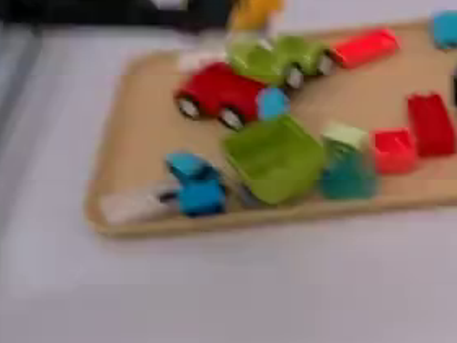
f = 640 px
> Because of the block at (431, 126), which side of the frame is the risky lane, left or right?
Right
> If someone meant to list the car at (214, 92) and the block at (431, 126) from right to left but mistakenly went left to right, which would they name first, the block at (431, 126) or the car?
The car
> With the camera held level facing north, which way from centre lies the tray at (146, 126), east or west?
West
